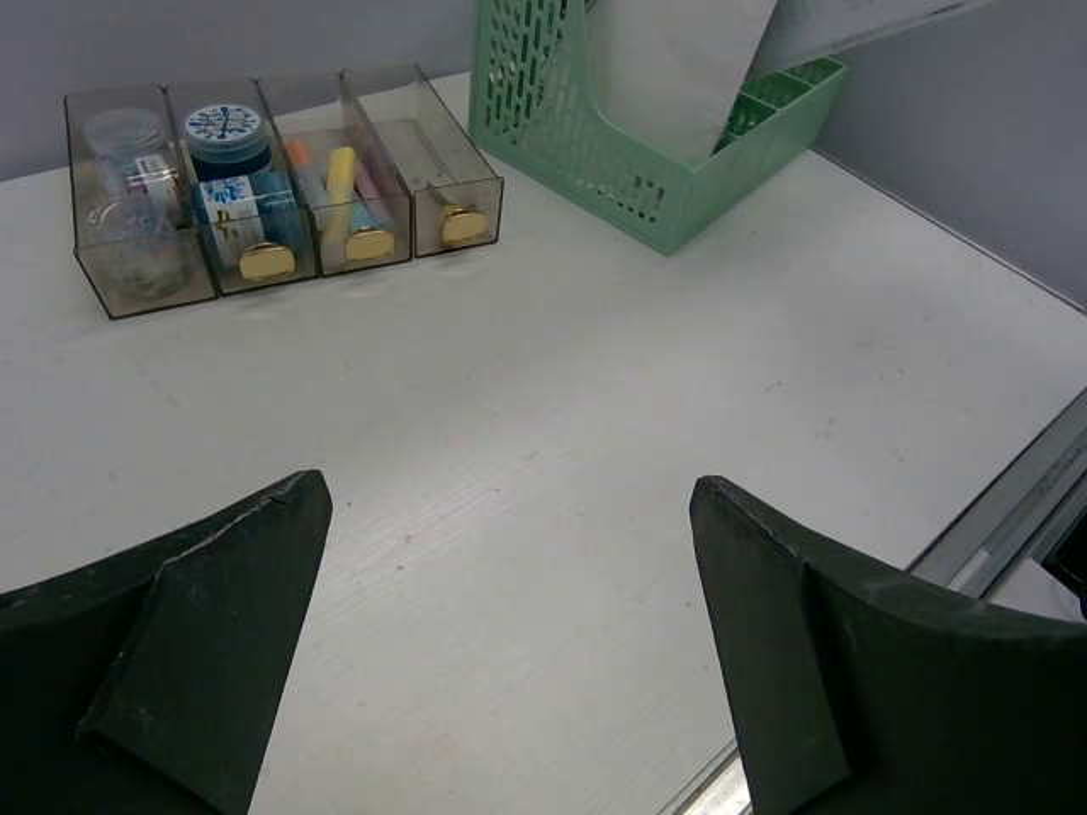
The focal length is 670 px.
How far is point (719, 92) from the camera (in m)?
0.56
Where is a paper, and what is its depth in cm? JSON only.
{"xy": [670, 60], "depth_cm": 56.9}
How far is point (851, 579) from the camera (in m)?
0.09
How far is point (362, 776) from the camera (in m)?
0.33
